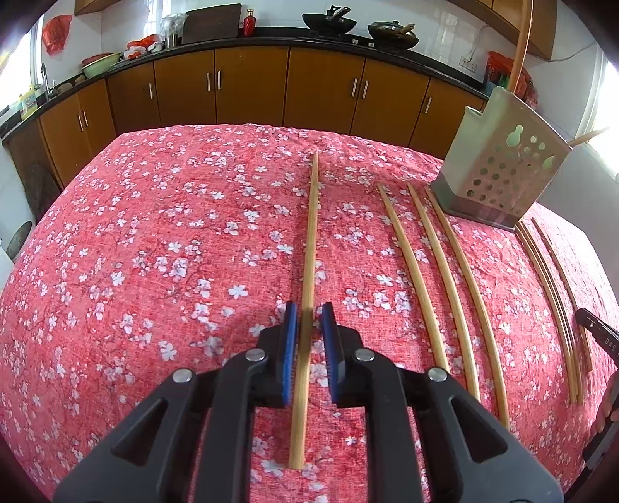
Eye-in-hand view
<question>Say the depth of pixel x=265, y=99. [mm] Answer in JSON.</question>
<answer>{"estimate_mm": 1057}</answer>
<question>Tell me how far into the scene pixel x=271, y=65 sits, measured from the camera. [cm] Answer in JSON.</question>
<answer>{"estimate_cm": 91}</answer>
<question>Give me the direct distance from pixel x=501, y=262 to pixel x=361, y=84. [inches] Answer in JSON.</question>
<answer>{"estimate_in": 47}</answer>
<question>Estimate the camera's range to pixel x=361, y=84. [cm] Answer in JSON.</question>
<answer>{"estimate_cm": 99}</answer>
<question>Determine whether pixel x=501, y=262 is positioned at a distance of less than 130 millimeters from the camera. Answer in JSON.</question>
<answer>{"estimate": false}</answer>
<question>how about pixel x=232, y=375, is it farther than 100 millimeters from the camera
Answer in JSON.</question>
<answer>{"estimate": false}</answer>
